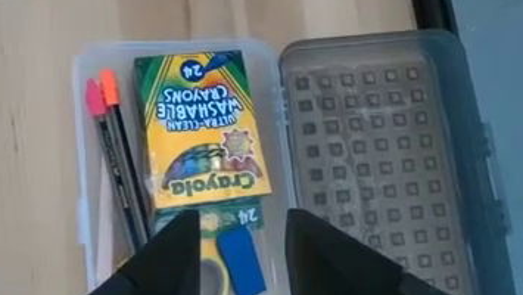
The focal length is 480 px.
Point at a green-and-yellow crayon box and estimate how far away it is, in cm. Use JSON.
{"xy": [201, 124], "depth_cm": 29.5}
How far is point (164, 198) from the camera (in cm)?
28.2
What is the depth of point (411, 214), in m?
0.342
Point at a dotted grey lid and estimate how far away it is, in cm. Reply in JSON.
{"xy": [374, 179], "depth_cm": 34.5}
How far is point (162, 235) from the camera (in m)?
0.088
